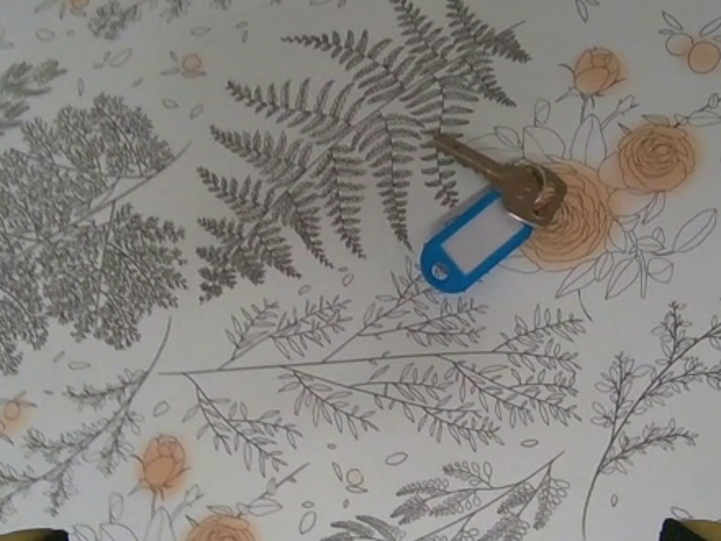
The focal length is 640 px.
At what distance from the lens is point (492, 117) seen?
24.8 centimetres

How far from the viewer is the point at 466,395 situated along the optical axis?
228 mm

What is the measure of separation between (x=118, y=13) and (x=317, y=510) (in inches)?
8.73

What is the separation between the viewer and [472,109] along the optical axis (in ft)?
0.82

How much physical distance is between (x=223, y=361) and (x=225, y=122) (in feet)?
0.32

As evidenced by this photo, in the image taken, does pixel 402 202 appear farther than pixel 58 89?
No

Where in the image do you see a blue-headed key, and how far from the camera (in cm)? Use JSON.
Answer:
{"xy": [464, 241], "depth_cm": 23.2}

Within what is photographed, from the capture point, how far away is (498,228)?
9.21 inches

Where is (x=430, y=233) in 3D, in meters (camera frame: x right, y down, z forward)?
(0.026, -0.014, 0.242)

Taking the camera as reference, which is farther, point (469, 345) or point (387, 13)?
point (387, 13)

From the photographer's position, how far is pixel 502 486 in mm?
220

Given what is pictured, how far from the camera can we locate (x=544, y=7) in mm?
254

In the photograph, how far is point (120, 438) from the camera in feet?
0.79

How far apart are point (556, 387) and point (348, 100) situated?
0.14 metres

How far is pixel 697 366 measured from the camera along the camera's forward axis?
22.0cm

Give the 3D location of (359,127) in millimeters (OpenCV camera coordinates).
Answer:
(0, -56, 254)

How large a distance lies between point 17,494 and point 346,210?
170mm
